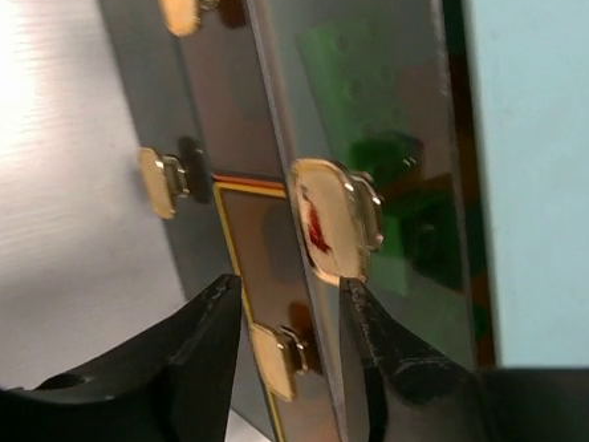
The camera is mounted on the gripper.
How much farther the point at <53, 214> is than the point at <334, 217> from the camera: 0.135 m.
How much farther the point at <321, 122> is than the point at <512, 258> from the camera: 0.027 m.
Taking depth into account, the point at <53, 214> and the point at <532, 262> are 0.247 m apart.
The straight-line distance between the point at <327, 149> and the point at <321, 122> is 0.009 m.
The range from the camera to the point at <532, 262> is 0.156 m.
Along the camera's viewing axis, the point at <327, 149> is 0.178 m out.
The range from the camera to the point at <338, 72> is 0.160 m.
